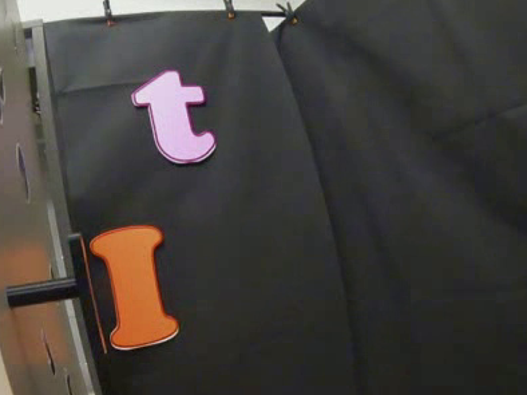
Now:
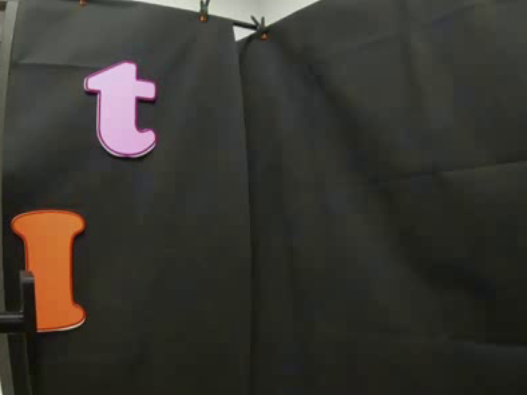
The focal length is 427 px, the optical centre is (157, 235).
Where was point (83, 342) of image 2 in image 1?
[180, 352]
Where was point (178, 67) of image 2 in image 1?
[220, 66]
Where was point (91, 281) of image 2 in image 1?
[179, 291]
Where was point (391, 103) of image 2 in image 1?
[431, 58]
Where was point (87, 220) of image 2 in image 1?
[164, 230]
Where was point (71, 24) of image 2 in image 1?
[105, 45]
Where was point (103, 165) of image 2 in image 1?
[169, 174]
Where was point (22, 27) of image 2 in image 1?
[57, 56]
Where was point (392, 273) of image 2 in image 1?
[478, 231]
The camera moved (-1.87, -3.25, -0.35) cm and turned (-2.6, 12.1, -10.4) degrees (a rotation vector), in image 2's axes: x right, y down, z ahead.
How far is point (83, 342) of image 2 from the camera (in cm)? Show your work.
Same point in image 1: (180, 352)
Lens distortion: too large to triangulate
Depth ≈ 81.7 cm
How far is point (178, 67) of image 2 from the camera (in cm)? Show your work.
Same point in image 1: (220, 66)
Lens distortion: too large to triangulate
Depth ≈ 92.3 cm
